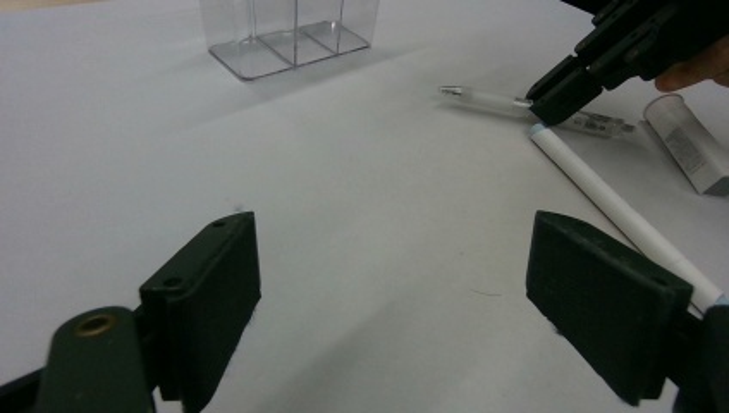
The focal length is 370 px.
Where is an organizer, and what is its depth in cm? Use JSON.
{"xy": [269, 36], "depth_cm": 25.0}
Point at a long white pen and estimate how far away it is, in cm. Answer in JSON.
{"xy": [643, 236], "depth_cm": 20.1}
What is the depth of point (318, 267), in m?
0.17
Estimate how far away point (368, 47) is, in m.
0.33
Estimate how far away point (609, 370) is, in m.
0.07
